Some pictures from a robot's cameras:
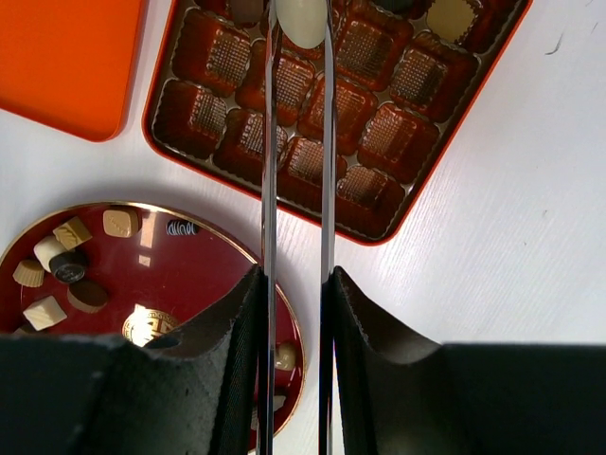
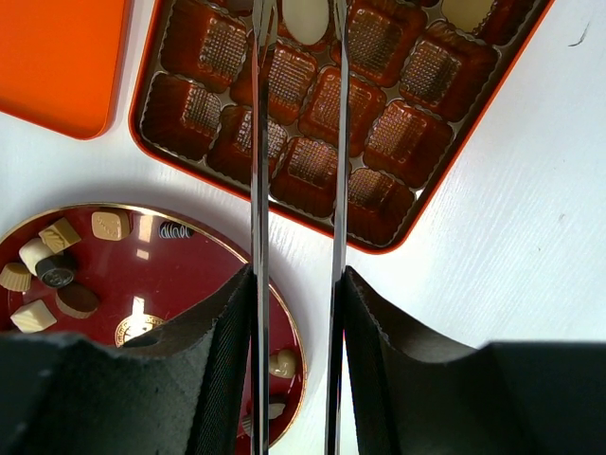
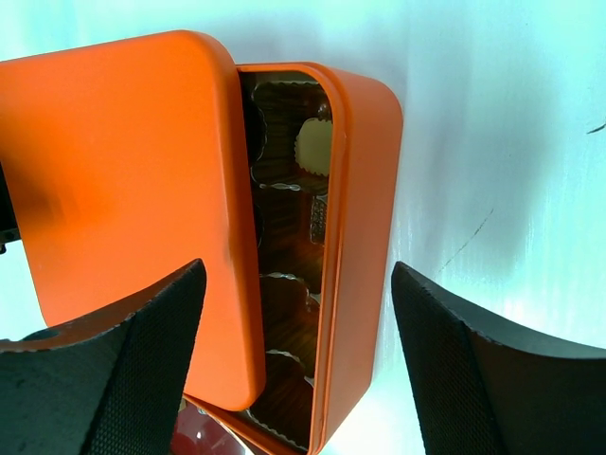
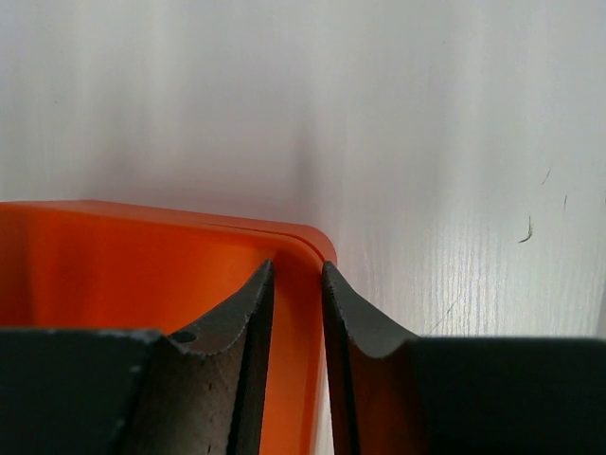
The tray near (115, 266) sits 6.4 inches from the camera.
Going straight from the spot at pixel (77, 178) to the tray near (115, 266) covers 4.2 inches.
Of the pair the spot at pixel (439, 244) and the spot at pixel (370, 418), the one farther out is the spot at pixel (439, 244).
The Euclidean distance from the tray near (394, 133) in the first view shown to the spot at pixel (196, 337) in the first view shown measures 8.7 inches.
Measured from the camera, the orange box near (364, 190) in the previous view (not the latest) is 5.4 inches away.
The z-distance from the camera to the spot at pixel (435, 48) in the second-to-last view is 6.2 inches.
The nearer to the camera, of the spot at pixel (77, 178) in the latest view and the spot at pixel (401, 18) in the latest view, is the spot at pixel (401, 18) in the latest view.
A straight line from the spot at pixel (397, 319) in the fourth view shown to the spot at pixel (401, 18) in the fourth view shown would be 6.6 inches long.
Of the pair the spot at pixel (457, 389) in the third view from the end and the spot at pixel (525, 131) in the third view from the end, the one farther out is the spot at pixel (525, 131) in the third view from the end.
